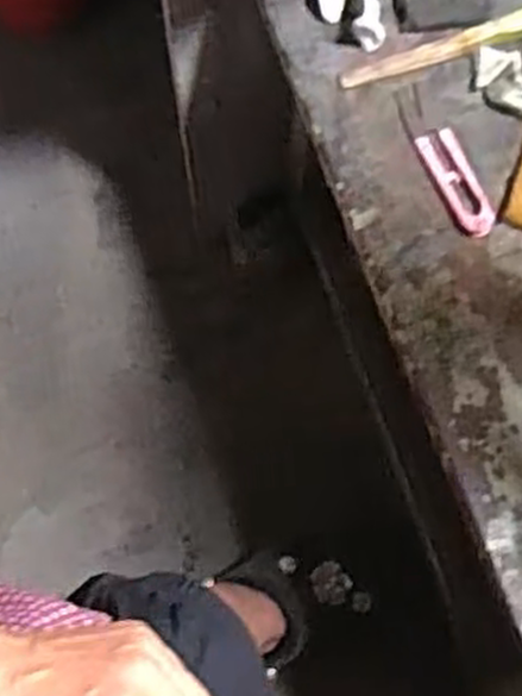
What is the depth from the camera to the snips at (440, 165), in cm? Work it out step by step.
Opposite edges: (401, 91), (478, 239)
True span parallel to the image plane: about 9.7 cm
Apparent span = sqrt((478 - 401)^2 + (239 - 91)^2) = 167 px
Focal length: about 930 px
Distance = focal length * true span / apparent span = 930 * 9.7 / 167 = 54.0 cm
